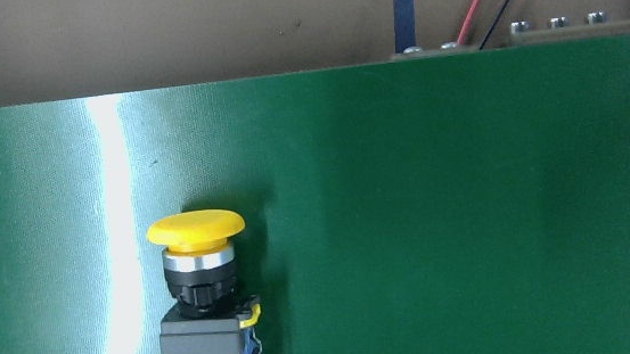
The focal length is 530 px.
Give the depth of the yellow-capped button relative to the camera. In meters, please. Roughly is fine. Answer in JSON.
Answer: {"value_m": 0.21}
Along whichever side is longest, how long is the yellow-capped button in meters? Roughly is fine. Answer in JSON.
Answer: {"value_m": 0.04}
